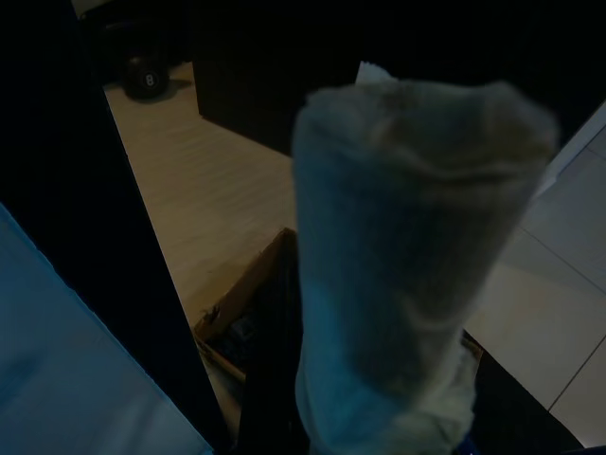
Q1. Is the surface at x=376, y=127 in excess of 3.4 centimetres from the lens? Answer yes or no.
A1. Yes

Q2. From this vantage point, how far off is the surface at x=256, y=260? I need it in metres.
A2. Somewhere near 0.684 metres.

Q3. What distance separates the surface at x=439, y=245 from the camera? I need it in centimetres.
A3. Somewhere near 8.0 centimetres.

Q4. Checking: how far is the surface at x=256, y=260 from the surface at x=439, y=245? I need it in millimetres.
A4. I get 618 millimetres.

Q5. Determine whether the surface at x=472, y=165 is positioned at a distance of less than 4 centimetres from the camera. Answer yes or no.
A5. No

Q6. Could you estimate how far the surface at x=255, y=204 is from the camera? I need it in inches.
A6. 37.4 inches.

